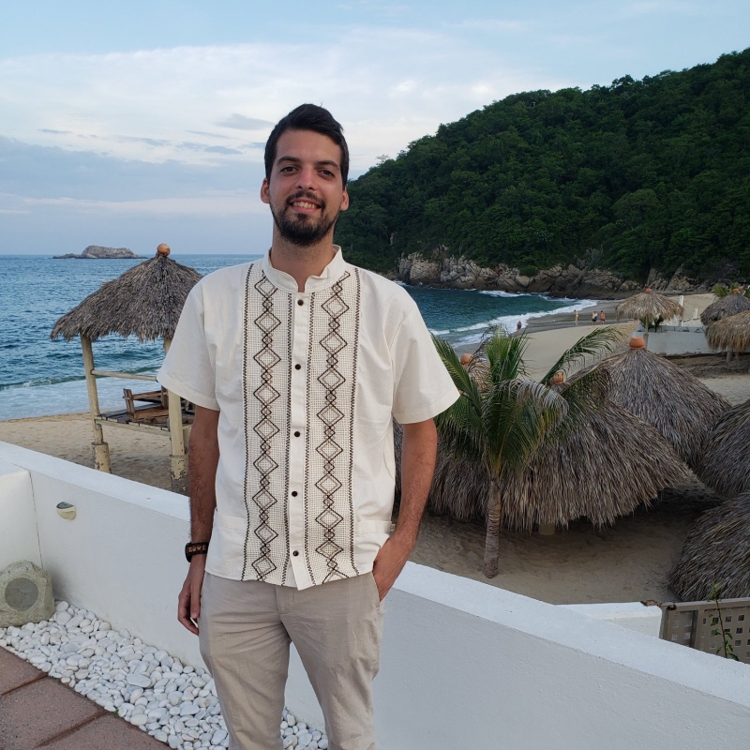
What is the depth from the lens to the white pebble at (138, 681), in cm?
252.7
